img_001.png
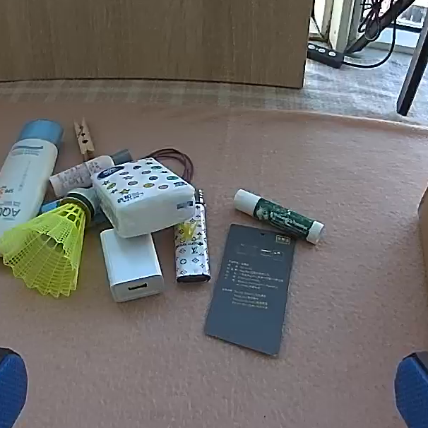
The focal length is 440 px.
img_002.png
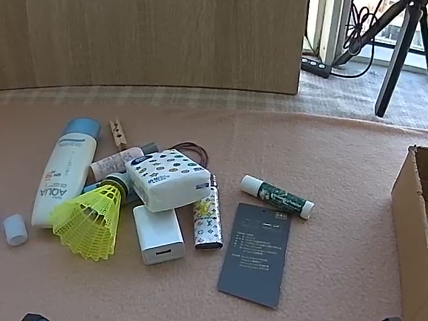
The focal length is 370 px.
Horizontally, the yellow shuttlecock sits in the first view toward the left.
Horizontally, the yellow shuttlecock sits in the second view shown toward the left.
